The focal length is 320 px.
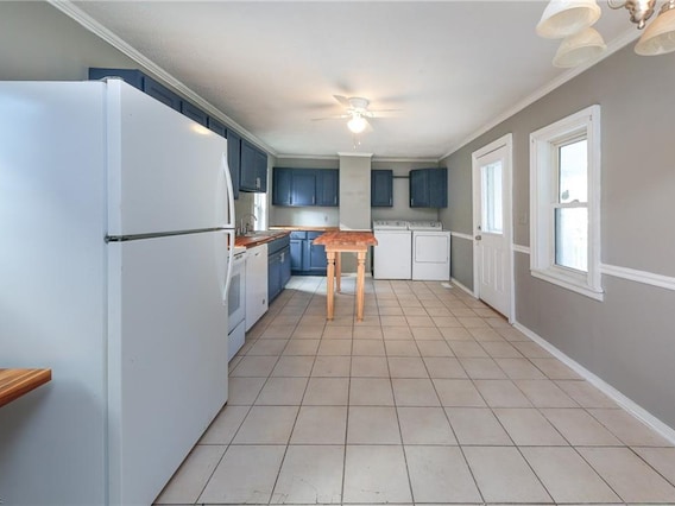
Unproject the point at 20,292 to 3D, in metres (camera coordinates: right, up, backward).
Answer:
(-1.03, -0.13, -1.05)

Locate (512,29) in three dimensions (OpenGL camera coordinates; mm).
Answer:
(1053, 1344, -1911)

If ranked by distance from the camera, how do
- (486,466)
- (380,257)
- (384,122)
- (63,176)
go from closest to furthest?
(63,176)
(486,466)
(384,122)
(380,257)

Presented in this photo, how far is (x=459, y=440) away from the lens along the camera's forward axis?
5.43ft

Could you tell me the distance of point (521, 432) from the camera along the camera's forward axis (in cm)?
170

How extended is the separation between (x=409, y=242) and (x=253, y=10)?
443 cm

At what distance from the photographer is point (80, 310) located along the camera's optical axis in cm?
106

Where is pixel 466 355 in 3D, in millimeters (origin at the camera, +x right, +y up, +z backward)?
(1076, -856, -2657)

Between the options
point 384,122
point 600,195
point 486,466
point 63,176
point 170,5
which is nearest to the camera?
point 63,176

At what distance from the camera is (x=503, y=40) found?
2042 millimetres

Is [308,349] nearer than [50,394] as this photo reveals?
No

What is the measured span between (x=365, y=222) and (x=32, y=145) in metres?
5.32

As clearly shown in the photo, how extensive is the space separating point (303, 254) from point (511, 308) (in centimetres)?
362

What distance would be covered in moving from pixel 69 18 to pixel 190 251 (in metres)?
1.57

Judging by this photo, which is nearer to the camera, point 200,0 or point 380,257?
point 200,0

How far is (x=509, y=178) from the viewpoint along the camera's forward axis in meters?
3.38

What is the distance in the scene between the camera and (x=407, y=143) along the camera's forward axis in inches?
197

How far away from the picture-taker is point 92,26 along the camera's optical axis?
1.91 m

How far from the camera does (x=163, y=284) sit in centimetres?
127

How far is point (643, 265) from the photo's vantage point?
1789 mm

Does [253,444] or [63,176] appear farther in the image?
[253,444]

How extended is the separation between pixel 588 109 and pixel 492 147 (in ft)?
5.36

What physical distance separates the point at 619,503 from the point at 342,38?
274cm
